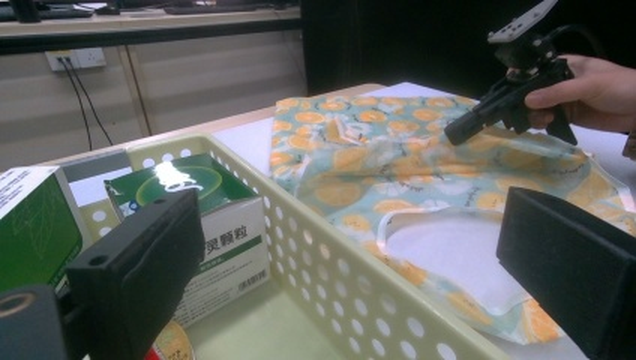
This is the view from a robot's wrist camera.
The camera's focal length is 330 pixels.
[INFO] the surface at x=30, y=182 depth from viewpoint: 19.0 cm
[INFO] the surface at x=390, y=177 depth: 36.8 cm
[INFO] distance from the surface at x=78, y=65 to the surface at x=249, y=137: 114.7 cm
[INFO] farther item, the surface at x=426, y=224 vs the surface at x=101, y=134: The surface at x=101, y=134
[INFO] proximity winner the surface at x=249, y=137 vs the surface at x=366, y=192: The surface at x=366, y=192
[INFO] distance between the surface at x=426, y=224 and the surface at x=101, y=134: 147.5 cm
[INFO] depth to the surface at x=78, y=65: 121.1 cm
